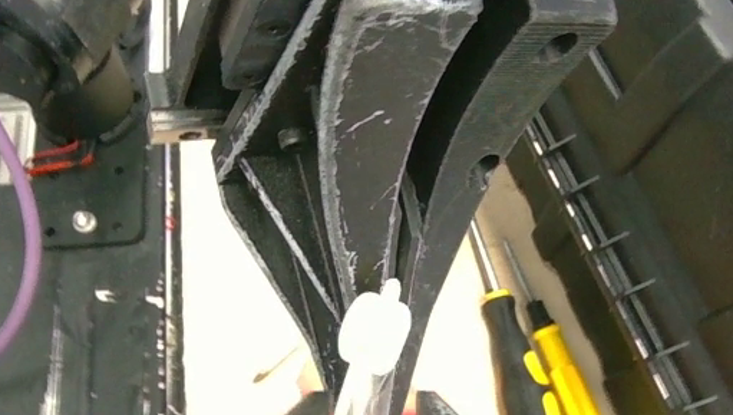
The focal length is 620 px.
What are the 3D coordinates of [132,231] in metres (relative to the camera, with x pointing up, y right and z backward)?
(-0.016, -0.148, -0.397)

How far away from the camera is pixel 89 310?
375 millimetres

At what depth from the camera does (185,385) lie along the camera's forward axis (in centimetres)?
36.3

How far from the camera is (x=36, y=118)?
0.398 m

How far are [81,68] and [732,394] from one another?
13.53 inches

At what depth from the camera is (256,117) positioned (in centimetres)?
13.9

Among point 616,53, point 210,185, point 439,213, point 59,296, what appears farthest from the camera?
point 210,185

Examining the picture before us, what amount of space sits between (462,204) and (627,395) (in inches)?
10.09

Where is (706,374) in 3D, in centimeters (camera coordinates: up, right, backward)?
(-7.1, 14.5, -25.8)

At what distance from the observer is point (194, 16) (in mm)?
134

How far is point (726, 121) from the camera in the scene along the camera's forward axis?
0.764 feet

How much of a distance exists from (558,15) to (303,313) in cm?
9.9

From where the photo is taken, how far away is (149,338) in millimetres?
371

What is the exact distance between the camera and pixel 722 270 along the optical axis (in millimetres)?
246

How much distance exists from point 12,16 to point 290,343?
0.224m

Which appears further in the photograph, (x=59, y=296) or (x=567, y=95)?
(x=59, y=296)

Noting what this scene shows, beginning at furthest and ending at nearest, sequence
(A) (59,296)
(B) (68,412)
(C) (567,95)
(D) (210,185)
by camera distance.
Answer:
(D) (210,185)
(A) (59,296)
(B) (68,412)
(C) (567,95)

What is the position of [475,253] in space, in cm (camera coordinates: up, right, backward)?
(-3.1, 7.2, -40.8)

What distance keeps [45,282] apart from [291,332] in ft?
0.504

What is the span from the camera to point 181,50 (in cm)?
14.7

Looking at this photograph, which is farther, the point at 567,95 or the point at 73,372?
the point at 73,372

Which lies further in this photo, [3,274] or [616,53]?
[3,274]

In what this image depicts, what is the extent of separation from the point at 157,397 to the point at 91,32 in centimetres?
20.2
